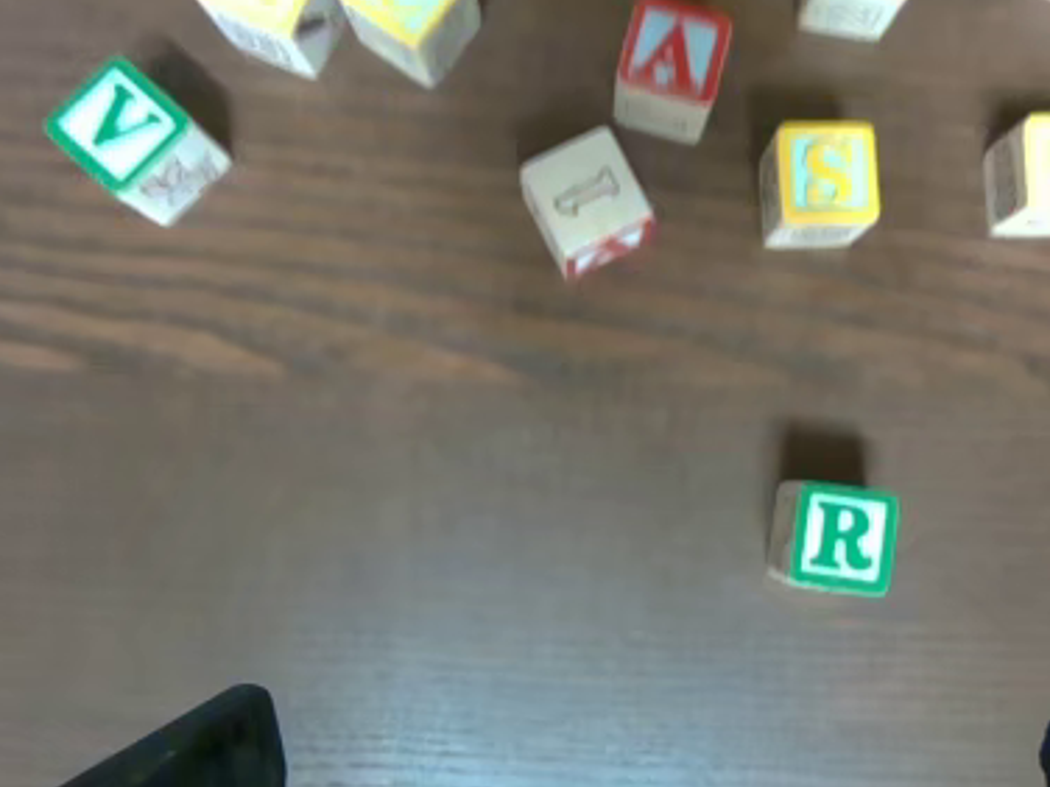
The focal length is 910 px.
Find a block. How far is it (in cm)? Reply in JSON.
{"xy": [579, 182], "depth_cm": 26.3}
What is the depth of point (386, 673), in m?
0.279
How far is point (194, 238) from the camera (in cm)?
28.2
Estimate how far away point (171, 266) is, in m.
0.281
